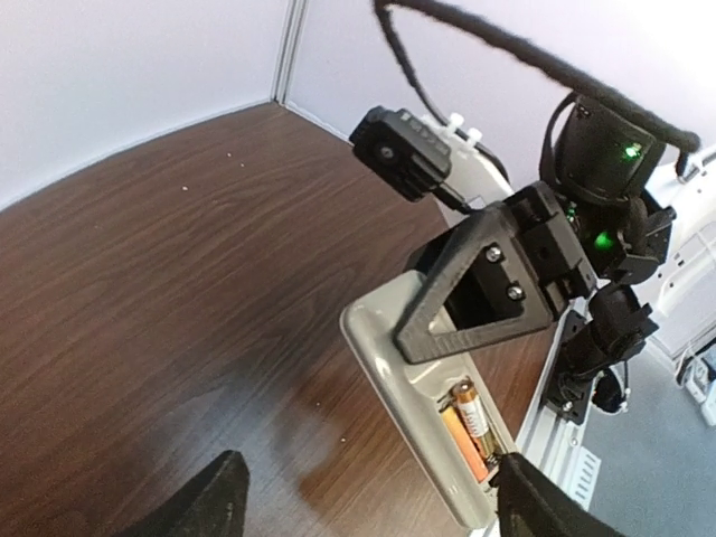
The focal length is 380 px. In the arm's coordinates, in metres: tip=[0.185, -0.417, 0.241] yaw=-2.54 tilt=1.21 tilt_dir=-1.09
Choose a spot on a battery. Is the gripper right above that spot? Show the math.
Battery: pixel (465, 396)
Spot straight below the gripper: (278, 533)
Error right in the image ≈ 0.053 m
Error up in the image ≈ 0.046 m
Image right, in the arm's axes = (cos(yaw), sin(yaw)) = (cos(-2.54), sin(-2.54)) = (-0.824, -0.566)
Image up, in the arm's axes = (-sin(yaw), cos(yaw)) = (0.566, -0.824)
Move = error right × image right + error up × image up = 0.053 × (-0.824, -0.566) + 0.046 × (0.566, -0.824) = (-0.018, -0.068) m
Target = tip + move = (0.185, -0.417) + (-0.018, -0.068) = (0.167, -0.485) m
Distance to move = √((-0.018)² + (-0.068)²) = 0.070 m
Lined up (within 0.02 m)? 0.070 ≥ 0.02, so no
